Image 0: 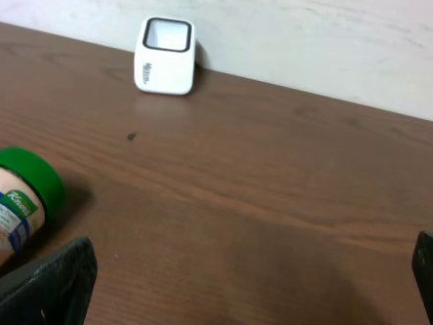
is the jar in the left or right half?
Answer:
left
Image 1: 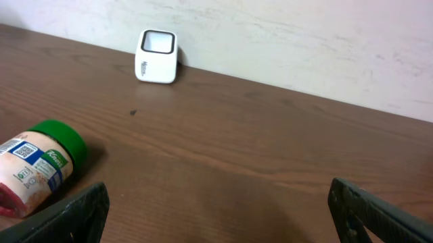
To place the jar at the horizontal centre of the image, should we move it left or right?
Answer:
right
